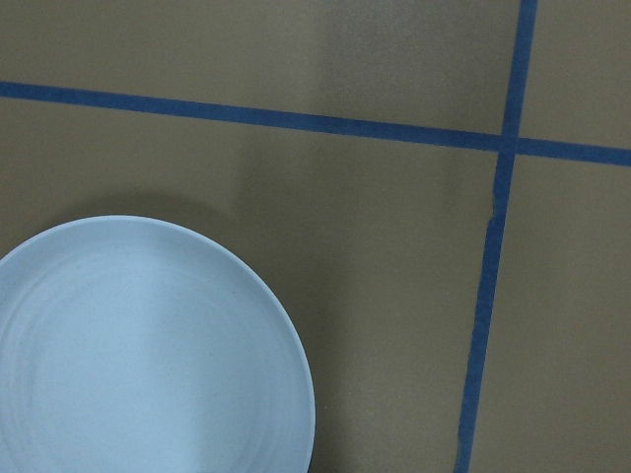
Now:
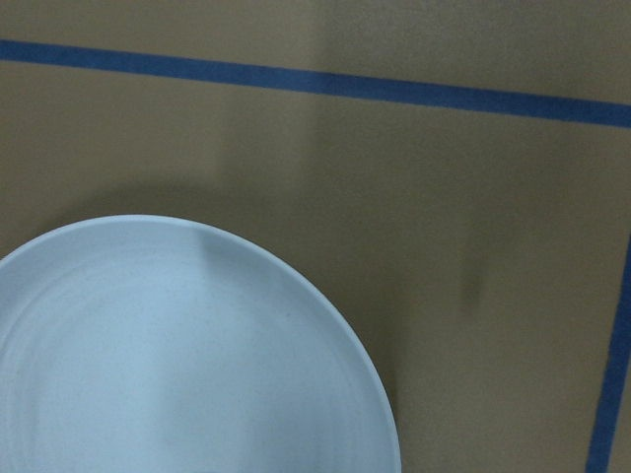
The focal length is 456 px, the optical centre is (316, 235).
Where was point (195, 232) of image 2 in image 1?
[160, 228]
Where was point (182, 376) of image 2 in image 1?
[152, 344]
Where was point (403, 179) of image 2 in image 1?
[320, 189]
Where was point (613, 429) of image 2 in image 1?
[481, 376]
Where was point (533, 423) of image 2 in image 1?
[422, 373]
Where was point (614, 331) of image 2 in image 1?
[478, 301]
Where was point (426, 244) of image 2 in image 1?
[338, 238]
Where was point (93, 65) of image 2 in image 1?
[83, 102]
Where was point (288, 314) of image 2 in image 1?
[233, 292]
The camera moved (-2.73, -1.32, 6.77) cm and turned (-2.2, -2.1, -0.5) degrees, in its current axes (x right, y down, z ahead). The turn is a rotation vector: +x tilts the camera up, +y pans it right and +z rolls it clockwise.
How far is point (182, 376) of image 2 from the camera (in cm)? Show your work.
Same point in image 1: (152, 344)
Lens distortion: small
Without the rotation = (152, 344) rotated by (2.2, 2.1, 0.5) degrees = (171, 323)
Parallax in y = 323 - 376 = -53 px
Pixels from centre = 323 - 235 = 88 px
Depth = (focal length × move down - pixels from centre × move ahead) / parallax = (456 × (-1.32) - 88 × 6.77) / (-53) = (-601.92 - 595.76) / (-53) = -1197.68 / (-53) = 22.6 cm
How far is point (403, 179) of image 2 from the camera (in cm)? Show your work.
Same point in image 1: (320, 189)
Lens distortion: small
Without the rotation = (320, 189) rotated by (2.2, 2.1, 0.5) degrees = (337, 171)
Parallax in x = 337 - 403 = -66 px
Pixels from centre = 337 - 316 = 21 px
Depth = (focal length × move right - pixels from centre × move ahead) / parallax = (456 × (-2.73) - 21 × 6.77) / (-66) = (-1244.88 - 142.17) / (-66) = -1387.05 / (-66) = 21.0 cm
